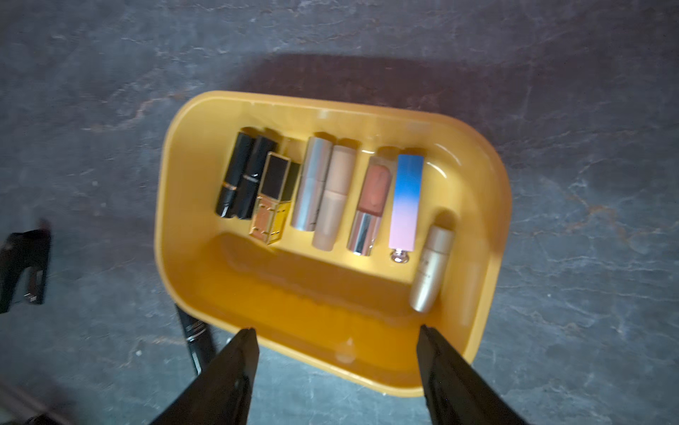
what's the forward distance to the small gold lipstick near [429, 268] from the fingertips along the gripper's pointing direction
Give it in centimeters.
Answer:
8.4 centimeters
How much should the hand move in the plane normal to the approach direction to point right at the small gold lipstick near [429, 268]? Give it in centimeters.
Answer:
Right: 7.2 centimeters and down: 3.4 centimeters
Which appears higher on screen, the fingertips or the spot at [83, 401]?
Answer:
The fingertips
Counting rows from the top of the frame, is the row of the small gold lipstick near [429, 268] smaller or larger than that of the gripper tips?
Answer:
Smaller
